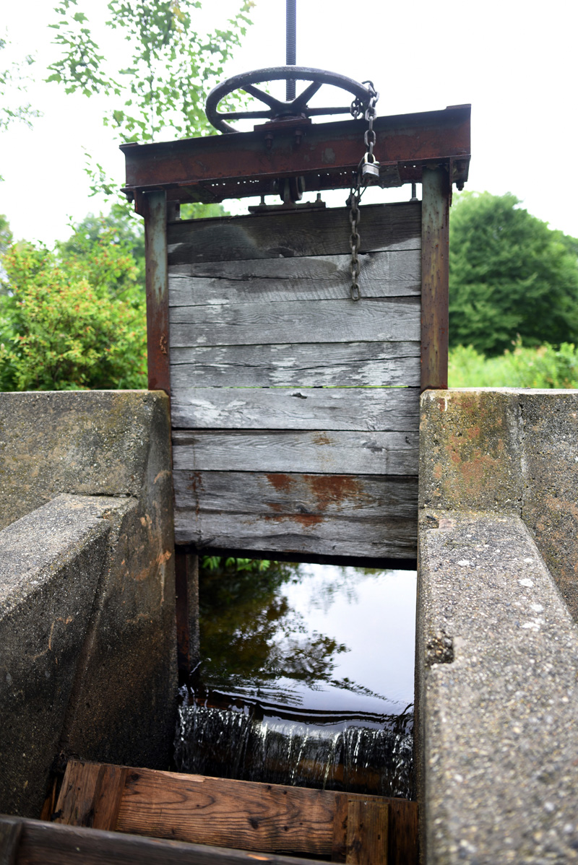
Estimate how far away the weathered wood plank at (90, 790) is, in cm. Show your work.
Endpoints: (96, 763), (83, 826)
True span ~ 23.8 cm
Apparent span = sqrt((96 - 83)**2 + (826 - 763)**2) = 64 px
Focal length ~ 540 px
Depth = focal length * true span / apparent span = 540 * 23.8 / 64 = 200.8 cm
